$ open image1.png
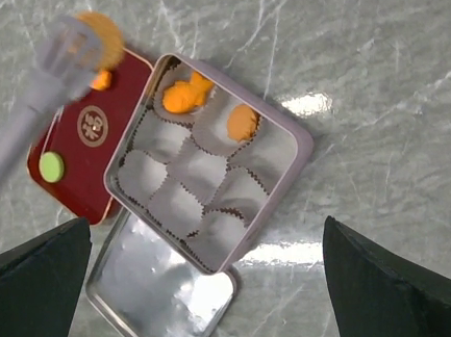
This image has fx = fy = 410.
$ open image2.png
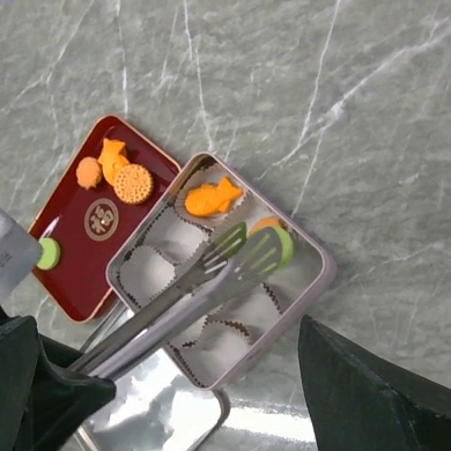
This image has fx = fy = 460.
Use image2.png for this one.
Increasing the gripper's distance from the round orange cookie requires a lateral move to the right.
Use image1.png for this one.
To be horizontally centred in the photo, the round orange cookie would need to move right.
